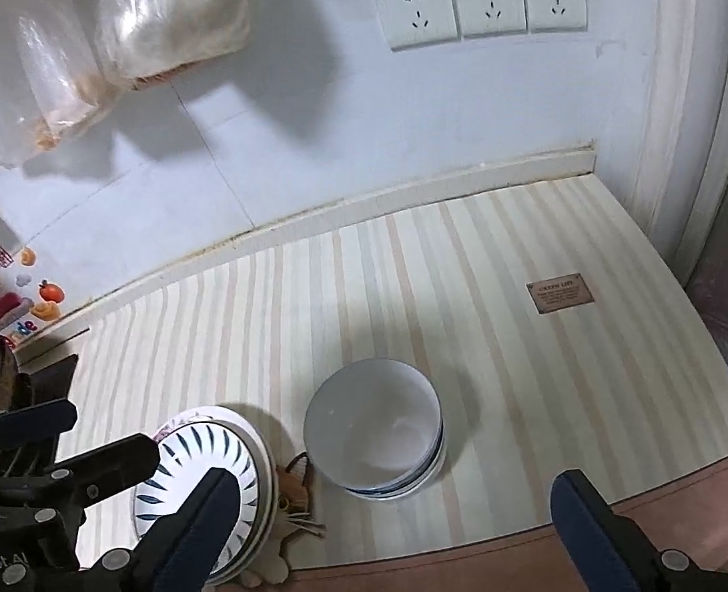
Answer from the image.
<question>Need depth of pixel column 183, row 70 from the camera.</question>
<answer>It's roughly 39.2 centimeters from the lens.</answer>
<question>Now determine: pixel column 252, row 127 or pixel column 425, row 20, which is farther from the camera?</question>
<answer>My answer is pixel column 252, row 127.</answer>
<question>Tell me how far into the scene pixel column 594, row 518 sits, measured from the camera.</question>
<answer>Approximately 7.5 centimeters.</answer>
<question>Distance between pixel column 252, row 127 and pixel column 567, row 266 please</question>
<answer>Around 44.5 centimeters, point to point.</answer>
